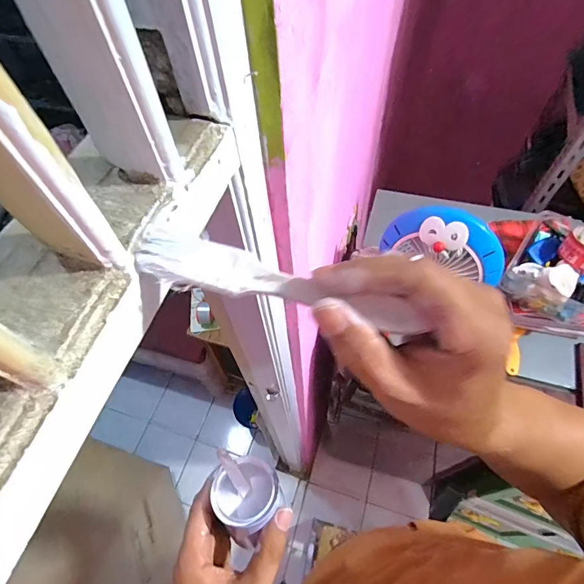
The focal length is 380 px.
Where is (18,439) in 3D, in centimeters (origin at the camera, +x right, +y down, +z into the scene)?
(-12.2, 6.6, 16.6)

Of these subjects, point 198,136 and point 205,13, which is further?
point 198,136

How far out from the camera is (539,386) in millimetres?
797

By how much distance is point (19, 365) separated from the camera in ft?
0.512

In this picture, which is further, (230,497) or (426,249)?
(426,249)

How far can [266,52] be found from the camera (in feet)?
0.910

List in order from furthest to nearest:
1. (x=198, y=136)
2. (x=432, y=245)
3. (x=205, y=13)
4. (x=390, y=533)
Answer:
1. (x=432, y=245)
2. (x=390, y=533)
3. (x=198, y=136)
4. (x=205, y=13)

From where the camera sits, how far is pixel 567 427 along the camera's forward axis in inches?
11.71

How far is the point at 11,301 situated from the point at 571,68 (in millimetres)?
1540

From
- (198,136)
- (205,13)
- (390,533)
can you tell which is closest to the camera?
(205,13)

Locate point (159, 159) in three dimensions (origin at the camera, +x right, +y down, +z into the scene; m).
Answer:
(-0.078, -0.078, 0.226)

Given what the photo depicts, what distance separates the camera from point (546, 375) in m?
0.860

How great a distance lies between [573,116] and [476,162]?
0.694 meters

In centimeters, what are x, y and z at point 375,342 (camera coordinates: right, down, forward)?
(3.8, 2.4, 17.7)

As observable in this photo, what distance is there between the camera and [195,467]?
2172 mm

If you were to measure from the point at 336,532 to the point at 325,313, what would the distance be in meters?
1.370

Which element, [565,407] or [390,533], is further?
[390,533]

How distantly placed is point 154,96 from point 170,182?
0.168ft

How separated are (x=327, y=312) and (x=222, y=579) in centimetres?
24.8

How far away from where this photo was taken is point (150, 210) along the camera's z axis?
9.07 inches

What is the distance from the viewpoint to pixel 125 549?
1270 mm

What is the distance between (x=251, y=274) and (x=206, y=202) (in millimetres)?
101

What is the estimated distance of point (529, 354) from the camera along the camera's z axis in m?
0.886
